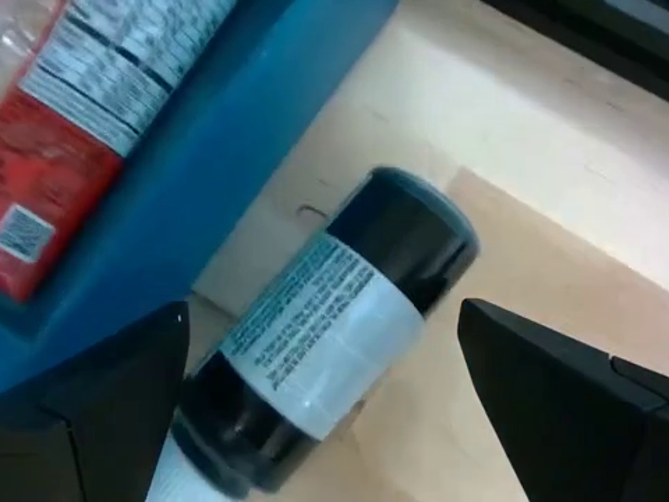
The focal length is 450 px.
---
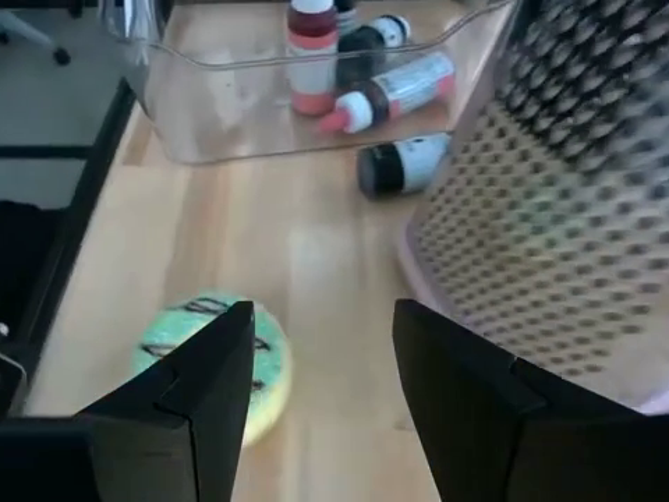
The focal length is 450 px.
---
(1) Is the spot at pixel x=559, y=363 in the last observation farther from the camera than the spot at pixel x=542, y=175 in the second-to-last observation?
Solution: yes
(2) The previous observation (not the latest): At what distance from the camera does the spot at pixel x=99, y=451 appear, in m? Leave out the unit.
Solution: 0.064
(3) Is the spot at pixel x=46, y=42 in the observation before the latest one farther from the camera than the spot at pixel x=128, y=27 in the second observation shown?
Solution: no
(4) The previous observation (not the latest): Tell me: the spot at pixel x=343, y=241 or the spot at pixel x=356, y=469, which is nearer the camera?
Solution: spot at pixel x=343, y=241
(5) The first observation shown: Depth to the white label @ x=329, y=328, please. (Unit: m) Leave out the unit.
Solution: 0.097
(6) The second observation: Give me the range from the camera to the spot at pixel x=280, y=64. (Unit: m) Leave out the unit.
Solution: 0.269
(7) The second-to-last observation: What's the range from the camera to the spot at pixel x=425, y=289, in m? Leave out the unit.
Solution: 0.101
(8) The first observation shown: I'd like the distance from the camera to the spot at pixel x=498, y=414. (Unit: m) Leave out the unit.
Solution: 0.095
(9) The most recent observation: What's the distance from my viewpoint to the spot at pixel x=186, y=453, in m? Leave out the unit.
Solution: 0.055
